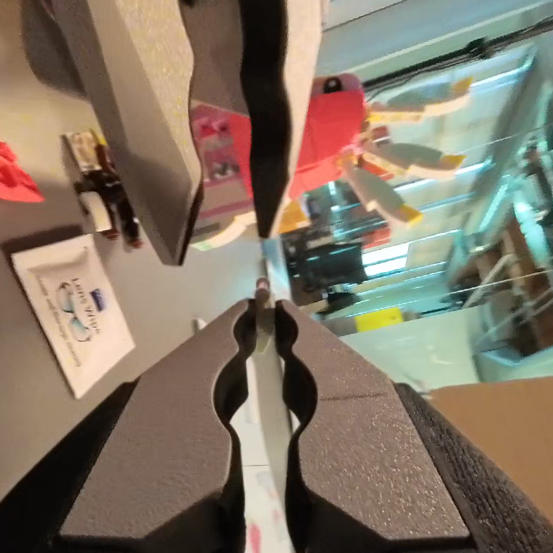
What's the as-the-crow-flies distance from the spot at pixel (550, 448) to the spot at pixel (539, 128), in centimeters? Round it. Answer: 435
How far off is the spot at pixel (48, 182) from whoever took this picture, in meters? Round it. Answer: 0.17
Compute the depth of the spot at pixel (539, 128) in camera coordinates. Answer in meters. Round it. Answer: 4.05
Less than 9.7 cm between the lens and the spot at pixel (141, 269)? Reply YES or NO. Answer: NO
